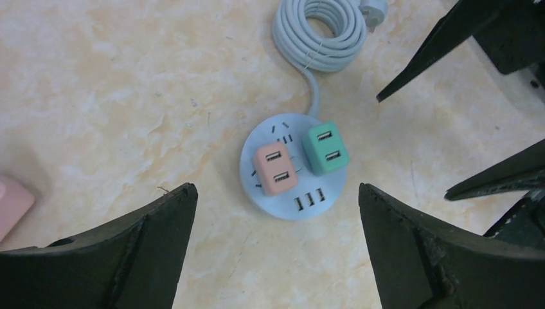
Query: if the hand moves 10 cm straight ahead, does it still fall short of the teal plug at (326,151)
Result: No.
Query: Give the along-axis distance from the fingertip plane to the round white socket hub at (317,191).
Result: 6.9 cm from the fingertips.
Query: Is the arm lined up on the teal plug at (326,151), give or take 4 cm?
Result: No.
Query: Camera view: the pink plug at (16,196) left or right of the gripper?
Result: Left.
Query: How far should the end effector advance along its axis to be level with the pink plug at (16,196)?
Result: Roughly 3.9 cm.
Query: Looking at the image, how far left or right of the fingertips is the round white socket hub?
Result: Approximately 4.0 cm right.
